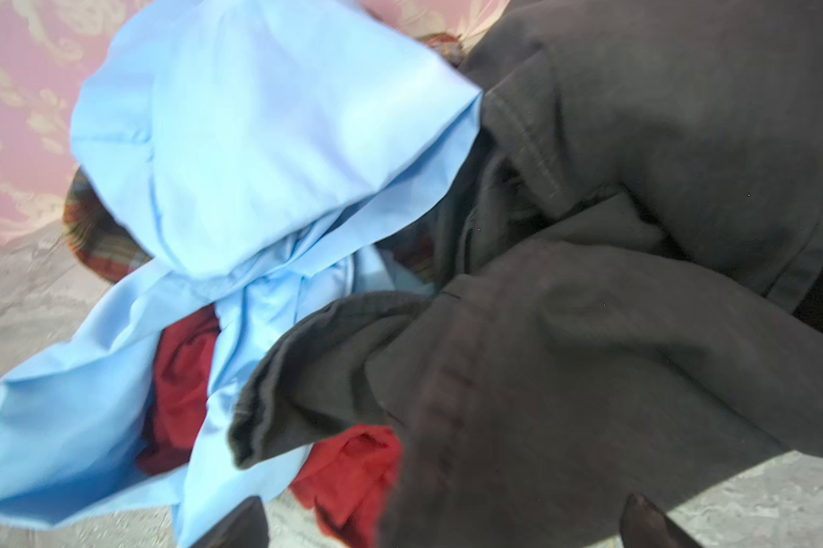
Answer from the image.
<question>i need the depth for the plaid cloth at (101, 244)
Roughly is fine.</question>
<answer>0.32 m</answer>
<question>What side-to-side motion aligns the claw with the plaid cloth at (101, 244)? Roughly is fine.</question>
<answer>left: 0.30 m</answer>
